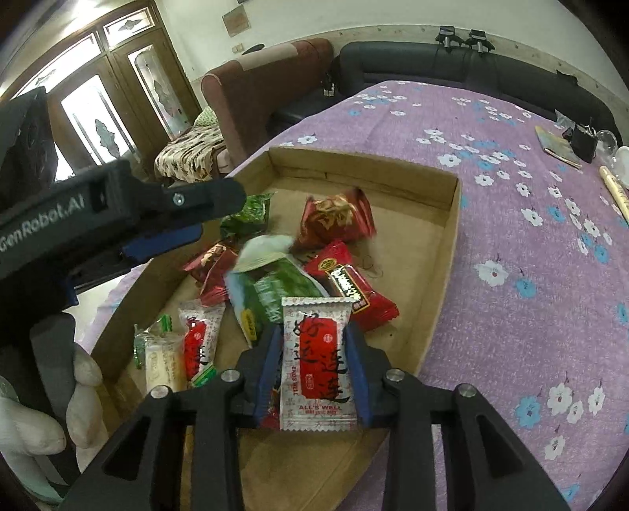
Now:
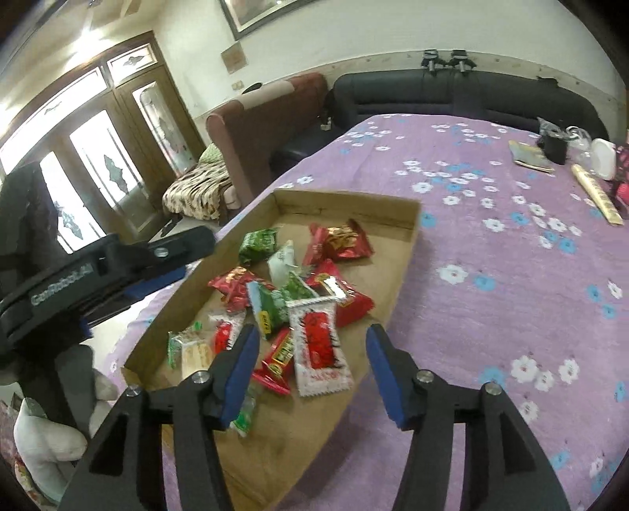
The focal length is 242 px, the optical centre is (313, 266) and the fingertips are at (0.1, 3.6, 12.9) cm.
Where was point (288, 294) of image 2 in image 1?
[281, 285]
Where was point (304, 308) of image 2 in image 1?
[306, 310]
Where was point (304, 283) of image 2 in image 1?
[304, 271]
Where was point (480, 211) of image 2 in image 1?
[516, 198]
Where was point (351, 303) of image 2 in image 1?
[366, 308]
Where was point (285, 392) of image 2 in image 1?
[269, 422]
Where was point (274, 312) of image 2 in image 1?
[260, 311]
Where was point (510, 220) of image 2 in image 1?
[547, 214]
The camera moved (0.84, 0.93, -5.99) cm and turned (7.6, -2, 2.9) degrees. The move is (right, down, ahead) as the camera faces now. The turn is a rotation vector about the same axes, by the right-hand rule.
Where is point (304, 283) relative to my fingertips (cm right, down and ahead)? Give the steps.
In image 1: (304, 271)
Lens distortion: small
Without the rotation = (304, 271) rotated by (-7.6, 2, -2.9) degrees = (313, 304)
Disparity in y = 304 - 283 = 21 px
Pixels from centre = 304 - 266 = 38 px
Depth = (focal length * move down - pixels from centre * move ahead) / disparity = (242 * 0.93 - 38 * (-5.99)) / 21 = (225.06 - (-227.62)) / 21 = 452.68 / 21 = 21.6 cm
Right of the camera = (x - centre x) * depth / focal length = (304 - 313) * 21.6 / 242 = -0.8 cm
Down from the camera = (y - centre y) * depth / focal length = (283 - 266) * 21.6 / 242 = 1.5 cm
Offset = (right, down, depth) - fingertips = (-0.8, 1.5, 21.6) - (0.1, 3.6, 12.9) = (-0.9, -2.1, 8.7) cm
Between the fingers? no
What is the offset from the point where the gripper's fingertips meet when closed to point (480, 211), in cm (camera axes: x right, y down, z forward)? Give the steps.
In image 1: (516, 198)
Lens distortion: too large to triangulate
Depth ~ 23.5 cm
Right of the camera ~ 20.1 cm
Down from the camera ~ -6.6 cm
Offset = (right, down, depth) - fingertips = (20.1, -6.6, 23.5) - (0.1, 3.6, 12.9) = (20.0, -10.2, 10.6) cm
Between the fingers? no
